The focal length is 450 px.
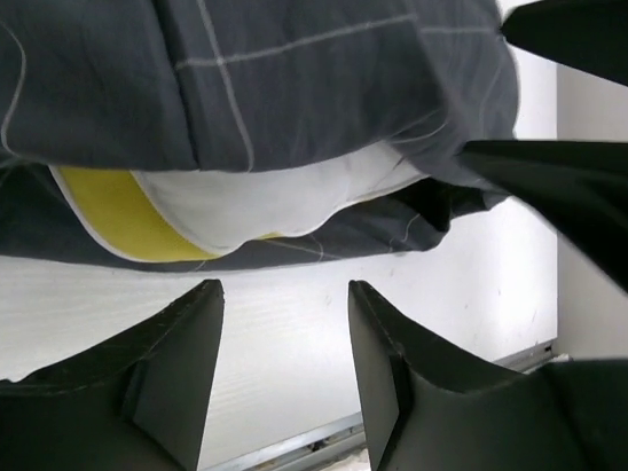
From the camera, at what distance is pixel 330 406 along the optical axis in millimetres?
350

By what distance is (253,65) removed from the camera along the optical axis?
0.138 metres

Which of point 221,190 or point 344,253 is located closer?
point 221,190

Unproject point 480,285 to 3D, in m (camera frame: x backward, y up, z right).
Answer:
(-0.534, -0.060, 0.197)

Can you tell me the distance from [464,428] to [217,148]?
103 mm

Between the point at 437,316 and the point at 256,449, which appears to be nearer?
the point at 256,449

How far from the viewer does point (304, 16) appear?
5.69 inches

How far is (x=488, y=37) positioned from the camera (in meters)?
0.235

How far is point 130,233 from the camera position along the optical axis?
0.568 feet

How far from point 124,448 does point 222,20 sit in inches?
4.54

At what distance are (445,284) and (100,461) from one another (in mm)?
447

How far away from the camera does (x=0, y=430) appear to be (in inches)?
1.77

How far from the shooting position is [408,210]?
383 mm

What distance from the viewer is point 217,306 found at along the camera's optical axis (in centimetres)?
14.6

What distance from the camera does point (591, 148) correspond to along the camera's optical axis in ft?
0.397

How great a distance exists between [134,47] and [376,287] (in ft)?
1.013

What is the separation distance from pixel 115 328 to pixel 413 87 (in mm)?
187

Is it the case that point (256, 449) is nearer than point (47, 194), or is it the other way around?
point (47, 194)

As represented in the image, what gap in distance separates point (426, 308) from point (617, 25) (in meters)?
0.341

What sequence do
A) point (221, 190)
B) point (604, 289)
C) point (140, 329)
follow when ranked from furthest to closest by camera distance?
point (604, 289), point (221, 190), point (140, 329)

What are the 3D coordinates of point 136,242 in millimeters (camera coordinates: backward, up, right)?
(-176, -3, -70)

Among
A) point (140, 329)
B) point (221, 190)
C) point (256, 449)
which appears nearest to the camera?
point (140, 329)

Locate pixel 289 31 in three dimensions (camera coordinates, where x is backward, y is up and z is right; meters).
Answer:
(-0.143, 0.065, -0.008)
